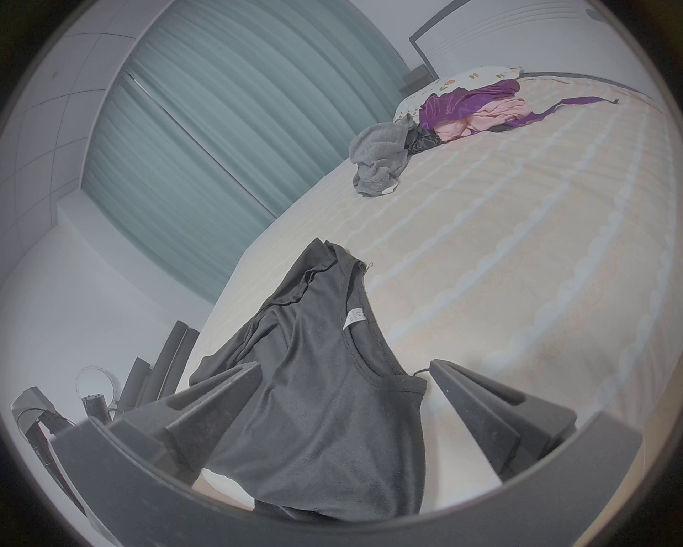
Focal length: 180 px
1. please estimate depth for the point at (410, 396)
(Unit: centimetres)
12.2 centimetres.
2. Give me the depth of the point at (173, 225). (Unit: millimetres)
1502 millimetres.
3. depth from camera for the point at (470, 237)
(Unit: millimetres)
181 millimetres.
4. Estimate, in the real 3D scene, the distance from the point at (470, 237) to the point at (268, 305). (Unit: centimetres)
36.8 centimetres.
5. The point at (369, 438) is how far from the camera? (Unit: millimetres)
119 millimetres.
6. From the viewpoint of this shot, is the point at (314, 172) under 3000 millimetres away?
Yes.
